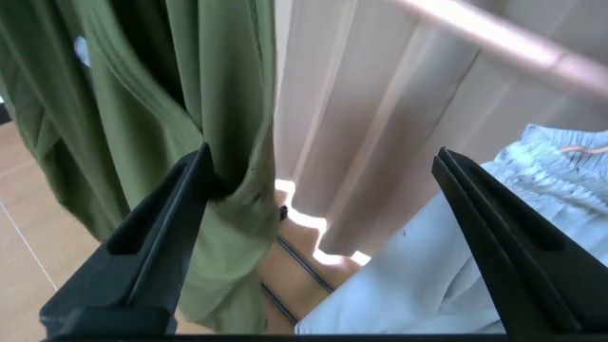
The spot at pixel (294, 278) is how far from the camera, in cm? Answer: 107.2
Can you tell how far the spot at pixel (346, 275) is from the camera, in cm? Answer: 108.3
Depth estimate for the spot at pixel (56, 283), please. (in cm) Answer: 93.5
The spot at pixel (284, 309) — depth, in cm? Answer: 101.0
